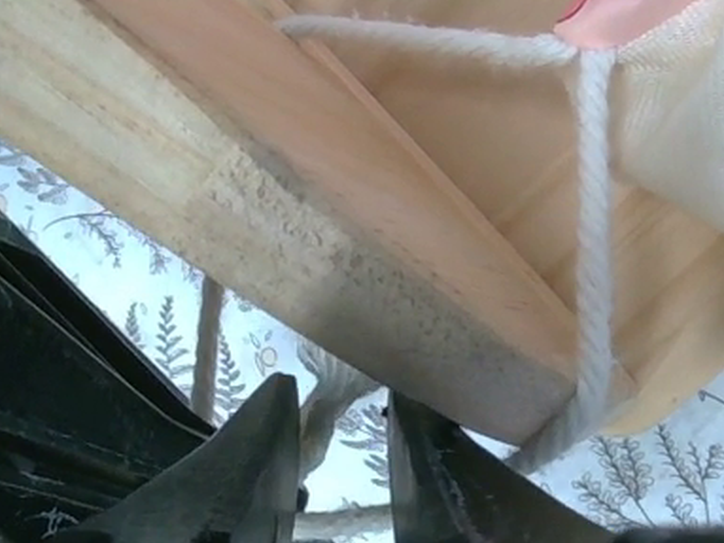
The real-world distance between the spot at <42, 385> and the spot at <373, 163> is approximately 5.8 cm.
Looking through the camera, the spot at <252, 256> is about 8.7 cm away.
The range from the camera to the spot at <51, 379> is 11.6 cm.
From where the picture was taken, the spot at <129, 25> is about 7.6 cm away.
